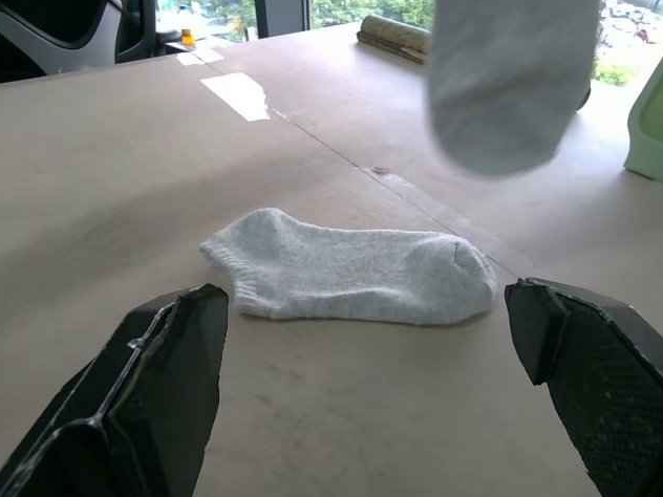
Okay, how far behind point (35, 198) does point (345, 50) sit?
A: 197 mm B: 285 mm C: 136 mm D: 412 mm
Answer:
B: 285 mm
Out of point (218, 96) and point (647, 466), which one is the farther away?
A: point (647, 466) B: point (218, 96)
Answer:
B: point (218, 96)
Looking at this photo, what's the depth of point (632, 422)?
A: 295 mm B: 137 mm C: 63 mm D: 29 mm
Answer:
C: 63 mm
